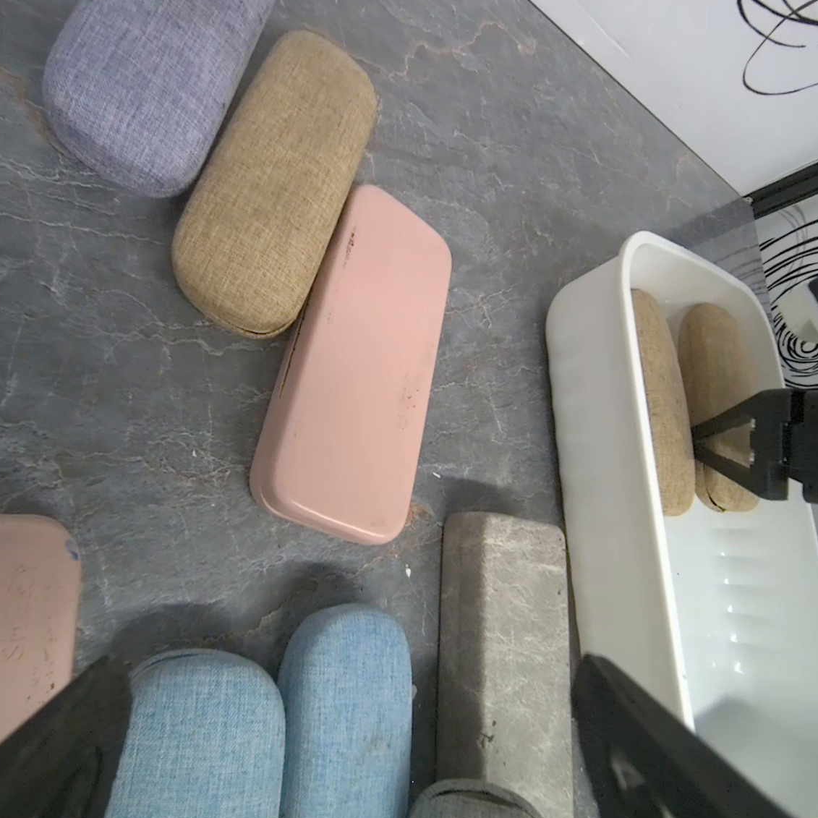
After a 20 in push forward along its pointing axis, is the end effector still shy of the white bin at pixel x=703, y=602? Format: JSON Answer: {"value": false}
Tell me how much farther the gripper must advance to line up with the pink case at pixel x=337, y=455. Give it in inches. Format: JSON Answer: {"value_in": 4}
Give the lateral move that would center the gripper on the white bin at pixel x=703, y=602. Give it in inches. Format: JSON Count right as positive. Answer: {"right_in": 12}
